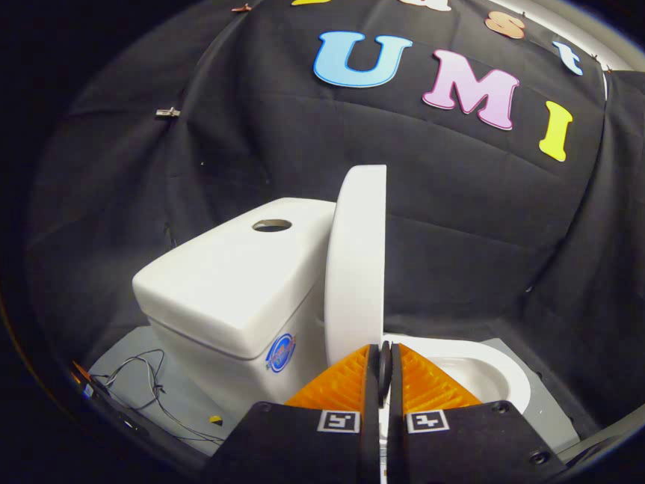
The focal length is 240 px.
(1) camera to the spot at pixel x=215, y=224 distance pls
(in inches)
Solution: 37.4 in
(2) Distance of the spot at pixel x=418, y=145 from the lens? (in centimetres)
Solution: 70.4 cm
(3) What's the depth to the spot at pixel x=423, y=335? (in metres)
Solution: 0.976 m
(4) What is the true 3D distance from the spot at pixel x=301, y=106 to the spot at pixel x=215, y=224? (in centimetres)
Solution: 60.3 cm
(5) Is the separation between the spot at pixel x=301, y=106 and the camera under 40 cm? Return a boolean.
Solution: False
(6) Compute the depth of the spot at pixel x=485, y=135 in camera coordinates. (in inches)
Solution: 25.3 in
